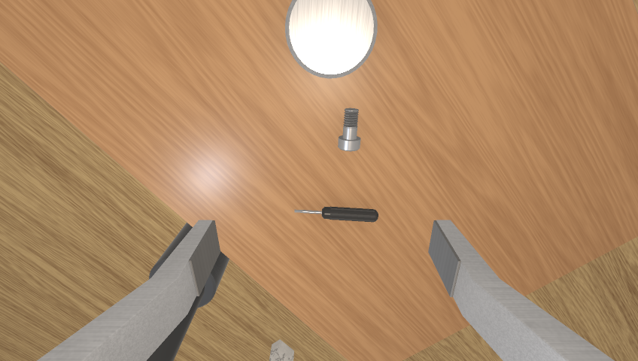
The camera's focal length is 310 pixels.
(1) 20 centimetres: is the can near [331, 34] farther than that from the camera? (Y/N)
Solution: Y
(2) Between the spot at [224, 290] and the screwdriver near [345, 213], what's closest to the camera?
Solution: the screwdriver near [345, 213]
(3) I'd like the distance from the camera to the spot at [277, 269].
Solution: 43.0 centimetres
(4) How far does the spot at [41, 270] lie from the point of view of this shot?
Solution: 135.2 centimetres
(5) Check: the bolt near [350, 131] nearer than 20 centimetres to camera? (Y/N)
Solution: N
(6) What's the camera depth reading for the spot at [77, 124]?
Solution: 34.8 centimetres
